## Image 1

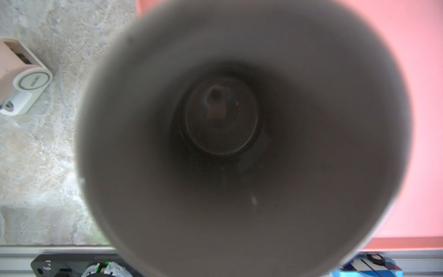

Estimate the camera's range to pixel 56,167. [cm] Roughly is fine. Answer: 17
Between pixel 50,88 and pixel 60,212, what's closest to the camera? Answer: pixel 50,88
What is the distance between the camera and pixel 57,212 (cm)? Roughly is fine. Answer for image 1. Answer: 19
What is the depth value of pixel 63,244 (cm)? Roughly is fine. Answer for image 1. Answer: 20
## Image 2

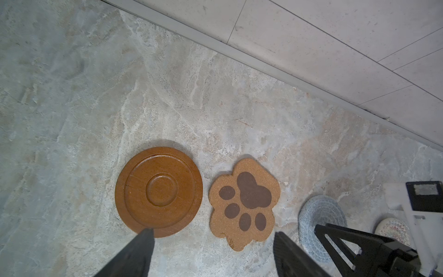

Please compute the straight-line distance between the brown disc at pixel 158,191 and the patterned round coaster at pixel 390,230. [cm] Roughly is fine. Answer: 46
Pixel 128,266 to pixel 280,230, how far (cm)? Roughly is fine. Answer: 25
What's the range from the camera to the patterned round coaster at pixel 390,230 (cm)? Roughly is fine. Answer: 32
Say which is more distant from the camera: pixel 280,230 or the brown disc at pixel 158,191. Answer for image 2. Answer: pixel 280,230
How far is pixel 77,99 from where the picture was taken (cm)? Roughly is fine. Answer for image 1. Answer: 14
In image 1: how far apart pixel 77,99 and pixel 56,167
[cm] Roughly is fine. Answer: 8
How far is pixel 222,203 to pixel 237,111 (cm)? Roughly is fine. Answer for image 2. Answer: 14
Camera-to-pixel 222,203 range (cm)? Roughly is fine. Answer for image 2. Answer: 23
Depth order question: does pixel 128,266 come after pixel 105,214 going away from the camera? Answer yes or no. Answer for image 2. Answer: no
